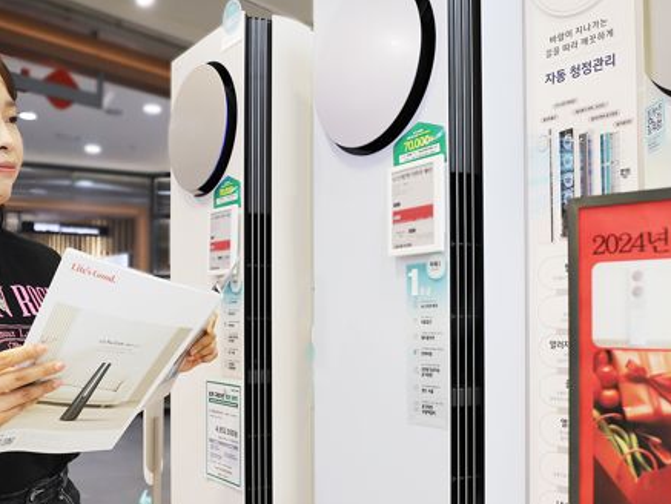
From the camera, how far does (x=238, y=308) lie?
168 cm

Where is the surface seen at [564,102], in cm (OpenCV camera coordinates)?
(39, -25, 107)

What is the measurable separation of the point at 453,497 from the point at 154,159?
7808mm

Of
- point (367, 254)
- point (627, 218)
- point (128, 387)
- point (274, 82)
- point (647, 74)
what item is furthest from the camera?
point (274, 82)

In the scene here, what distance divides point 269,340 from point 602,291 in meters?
1.12

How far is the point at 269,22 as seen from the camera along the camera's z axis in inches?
68.7

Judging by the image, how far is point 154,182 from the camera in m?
8.77

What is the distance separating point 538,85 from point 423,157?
0.78 ft

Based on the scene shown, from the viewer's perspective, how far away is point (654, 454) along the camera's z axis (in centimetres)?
60

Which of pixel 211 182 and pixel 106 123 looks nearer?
pixel 211 182

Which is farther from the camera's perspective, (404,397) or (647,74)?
(404,397)

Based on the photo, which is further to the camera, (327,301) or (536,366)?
(327,301)

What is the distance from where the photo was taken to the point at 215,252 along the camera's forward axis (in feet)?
5.85

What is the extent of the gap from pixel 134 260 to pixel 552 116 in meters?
8.06

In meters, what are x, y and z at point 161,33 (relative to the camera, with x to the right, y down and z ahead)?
(-1.26, -1.60, 5.19)

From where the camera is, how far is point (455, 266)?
1132 mm

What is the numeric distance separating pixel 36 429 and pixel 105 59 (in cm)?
436

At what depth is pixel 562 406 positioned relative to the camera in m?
1.04

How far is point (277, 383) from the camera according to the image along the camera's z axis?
1.66 metres

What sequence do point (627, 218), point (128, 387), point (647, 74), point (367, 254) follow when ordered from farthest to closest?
point (367, 254)
point (128, 387)
point (647, 74)
point (627, 218)

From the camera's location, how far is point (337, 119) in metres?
1.38

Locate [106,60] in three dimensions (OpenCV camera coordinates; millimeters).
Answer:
(-1587, -1331, 4978)

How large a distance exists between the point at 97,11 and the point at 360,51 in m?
4.05
